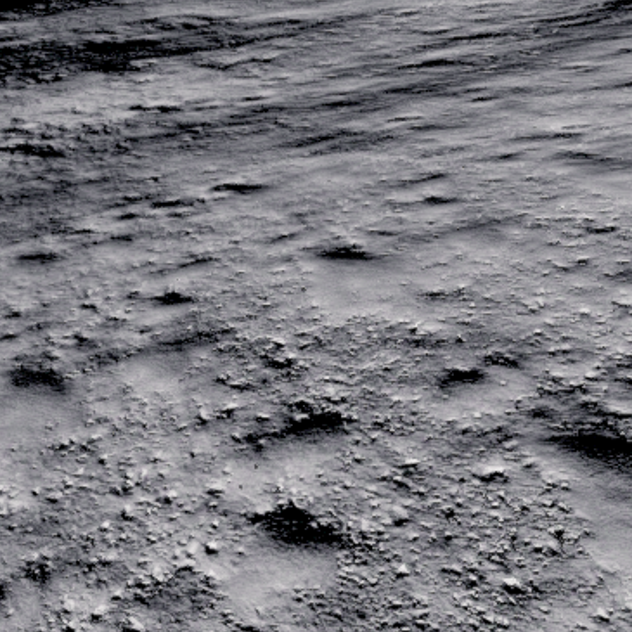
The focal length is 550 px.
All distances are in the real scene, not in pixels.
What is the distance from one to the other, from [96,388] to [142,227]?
4765 millimetres

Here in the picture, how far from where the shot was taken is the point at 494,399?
4651mm

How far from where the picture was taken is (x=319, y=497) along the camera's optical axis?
4.06 metres

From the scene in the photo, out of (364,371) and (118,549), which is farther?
(364,371)

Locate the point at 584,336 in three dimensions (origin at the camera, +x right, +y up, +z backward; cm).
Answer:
(236, -19, -514)

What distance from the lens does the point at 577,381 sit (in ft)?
15.3

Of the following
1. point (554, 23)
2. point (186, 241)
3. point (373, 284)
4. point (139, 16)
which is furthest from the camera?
point (139, 16)

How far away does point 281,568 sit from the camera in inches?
142

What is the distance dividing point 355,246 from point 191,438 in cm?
376

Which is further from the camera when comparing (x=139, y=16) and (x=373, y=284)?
(x=139, y=16)

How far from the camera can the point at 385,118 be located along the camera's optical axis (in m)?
13.1

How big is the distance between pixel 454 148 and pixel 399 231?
346cm

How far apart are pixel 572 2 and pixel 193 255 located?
20494 millimetres

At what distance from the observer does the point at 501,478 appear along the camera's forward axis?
3.97 meters

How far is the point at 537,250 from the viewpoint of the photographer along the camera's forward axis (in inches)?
260

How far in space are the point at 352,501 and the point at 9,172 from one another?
14.6 meters

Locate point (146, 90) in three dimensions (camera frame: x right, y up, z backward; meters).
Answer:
(-6.70, 8.79, -21.37)

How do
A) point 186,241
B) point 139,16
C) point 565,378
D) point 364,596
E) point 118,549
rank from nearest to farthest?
point 364,596 → point 118,549 → point 565,378 → point 186,241 → point 139,16

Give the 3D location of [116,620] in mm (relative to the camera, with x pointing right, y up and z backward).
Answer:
(-1298, -1980, -3465)

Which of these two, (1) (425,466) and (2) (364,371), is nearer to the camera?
(1) (425,466)

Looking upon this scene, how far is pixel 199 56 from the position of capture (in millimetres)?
26089

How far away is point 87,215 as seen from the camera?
36.1 ft

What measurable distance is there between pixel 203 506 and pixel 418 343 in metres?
2.55
